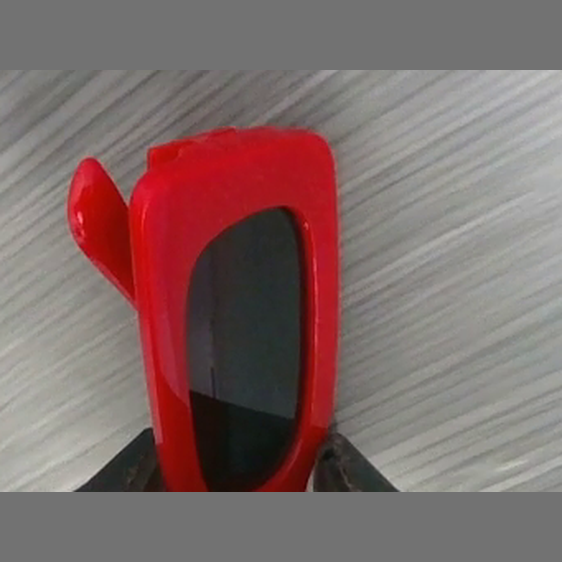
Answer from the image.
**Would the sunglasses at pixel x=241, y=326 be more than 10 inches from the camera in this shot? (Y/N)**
N

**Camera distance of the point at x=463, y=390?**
about 5.5 inches

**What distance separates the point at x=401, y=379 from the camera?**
about 5.5 inches

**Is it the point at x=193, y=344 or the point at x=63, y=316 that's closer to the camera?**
the point at x=193, y=344

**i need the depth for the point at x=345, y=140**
about 4.9 inches

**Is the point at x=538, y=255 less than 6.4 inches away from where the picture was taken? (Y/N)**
Y

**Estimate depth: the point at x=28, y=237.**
about 5.3 inches

